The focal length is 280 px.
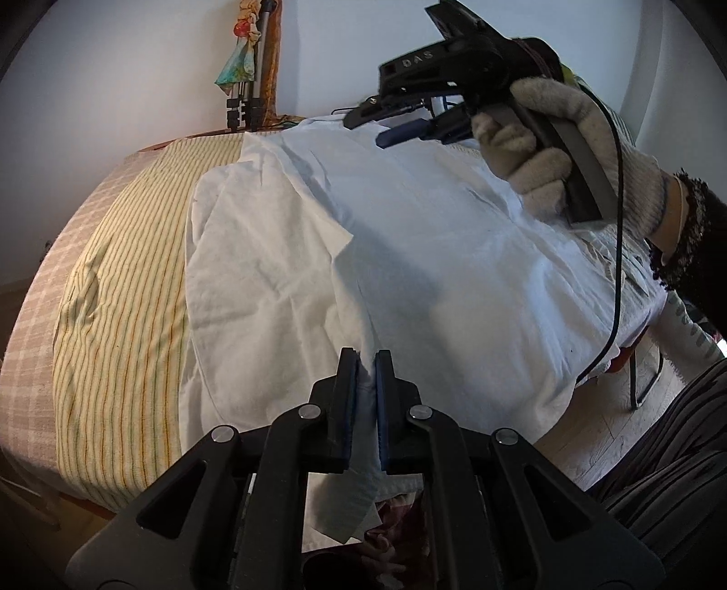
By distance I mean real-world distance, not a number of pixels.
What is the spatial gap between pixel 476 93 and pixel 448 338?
175 millimetres

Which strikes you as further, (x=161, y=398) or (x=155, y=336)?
(x=155, y=336)

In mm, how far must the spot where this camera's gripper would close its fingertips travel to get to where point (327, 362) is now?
23

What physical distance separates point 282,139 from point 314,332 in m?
0.39

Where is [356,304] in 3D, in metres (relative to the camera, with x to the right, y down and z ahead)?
(-0.004, 0.009, 0.146)

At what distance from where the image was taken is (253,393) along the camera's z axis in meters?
0.13

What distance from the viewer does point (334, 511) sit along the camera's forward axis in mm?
87

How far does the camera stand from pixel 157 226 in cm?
22.7

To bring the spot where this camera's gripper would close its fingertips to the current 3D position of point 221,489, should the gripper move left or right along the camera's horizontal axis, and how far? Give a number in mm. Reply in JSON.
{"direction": "left", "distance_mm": 32}

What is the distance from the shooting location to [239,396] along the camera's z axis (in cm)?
12.9

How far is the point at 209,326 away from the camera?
0.15 metres

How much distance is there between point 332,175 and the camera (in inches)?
12.46

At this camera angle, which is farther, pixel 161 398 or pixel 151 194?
pixel 151 194

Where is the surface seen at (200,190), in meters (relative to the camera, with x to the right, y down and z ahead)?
(-0.175, -0.104, 0.251)

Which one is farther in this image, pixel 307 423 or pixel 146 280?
pixel 146 280

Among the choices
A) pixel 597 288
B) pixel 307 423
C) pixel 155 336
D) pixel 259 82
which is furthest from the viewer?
pixel 259 82

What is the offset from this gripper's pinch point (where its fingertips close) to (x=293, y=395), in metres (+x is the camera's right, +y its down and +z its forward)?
(-0.036, 0.021, 0.004)

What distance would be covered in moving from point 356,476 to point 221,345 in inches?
4.13

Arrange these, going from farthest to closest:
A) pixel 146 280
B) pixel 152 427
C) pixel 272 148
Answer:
pixel 272 148 > pixel 146 280 > pixel 152 427

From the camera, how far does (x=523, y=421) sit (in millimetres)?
143

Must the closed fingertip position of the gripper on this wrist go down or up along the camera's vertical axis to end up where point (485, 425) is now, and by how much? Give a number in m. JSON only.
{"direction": "down", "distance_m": 0.045}

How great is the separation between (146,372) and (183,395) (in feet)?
0.11

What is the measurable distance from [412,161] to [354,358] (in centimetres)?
37.8

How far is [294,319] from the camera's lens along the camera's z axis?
0.530 feet

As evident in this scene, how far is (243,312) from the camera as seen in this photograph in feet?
0.54

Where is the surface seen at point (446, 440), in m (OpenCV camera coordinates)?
(0.021, 0.040, 0.063)

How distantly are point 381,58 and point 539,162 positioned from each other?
1.837 ft
